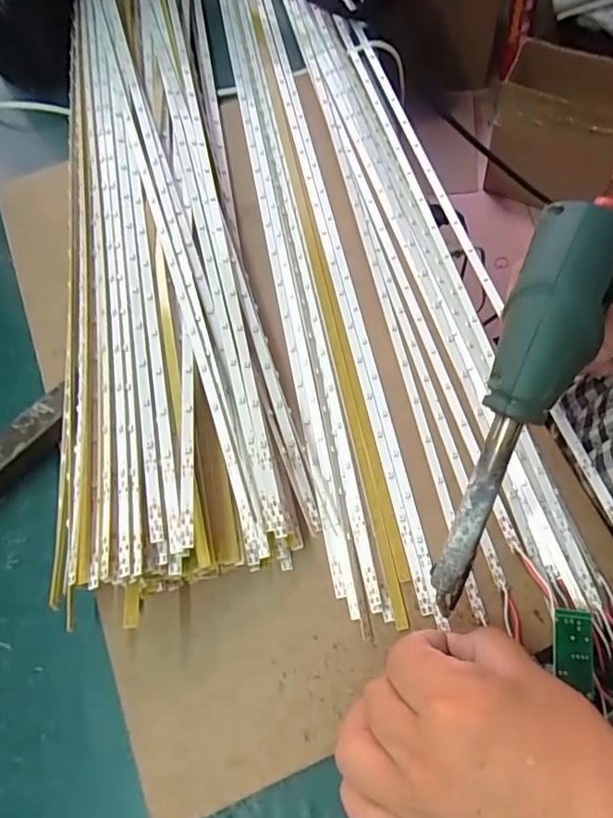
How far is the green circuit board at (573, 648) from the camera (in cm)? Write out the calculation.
Endpoints: (584, 611), (584, 697)
Real span ≈ 4.0 cm
Apparent span = 697 - 611 = 86 px
Focal length ≈ 520 px
Depth = focal length * real span / apparent span = 520 * 4.0 / 86 = 24.2 cm
